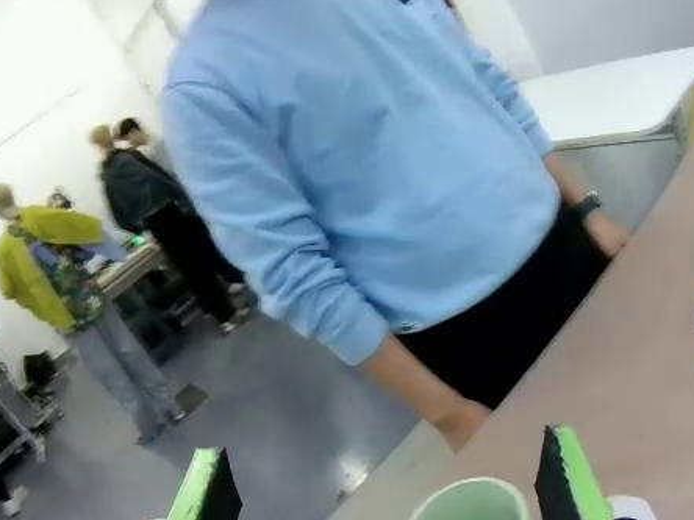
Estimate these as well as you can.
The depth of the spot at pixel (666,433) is 47.8 centimeters.
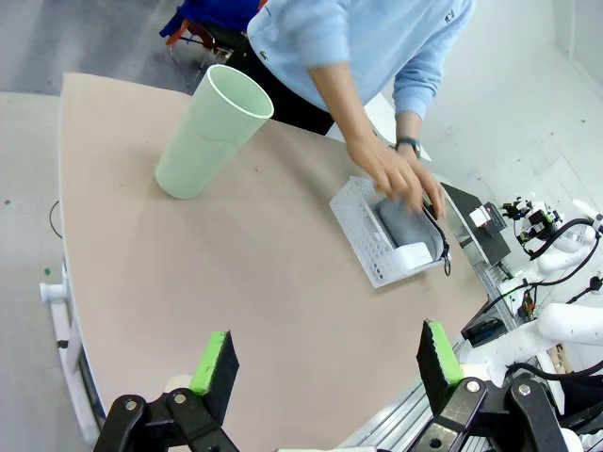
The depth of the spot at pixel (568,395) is 139.8 centimeters.
